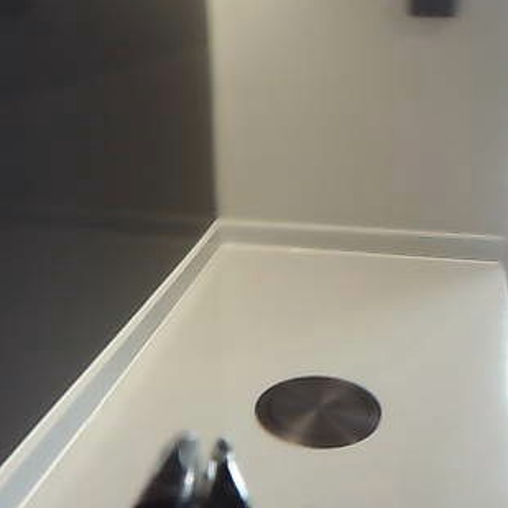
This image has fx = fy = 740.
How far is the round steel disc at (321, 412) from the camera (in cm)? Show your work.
True size: about 16.7 cm
Edge pixels: (255, 412), (380, 412)
Size in the image = 380 - 255 = 125 px
Distance = focal length * true size / size in the image = 740 * 16.7 / 125 = 98.9 cm
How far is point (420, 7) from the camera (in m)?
1.41
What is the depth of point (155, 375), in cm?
110.2
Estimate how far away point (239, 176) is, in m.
1.58
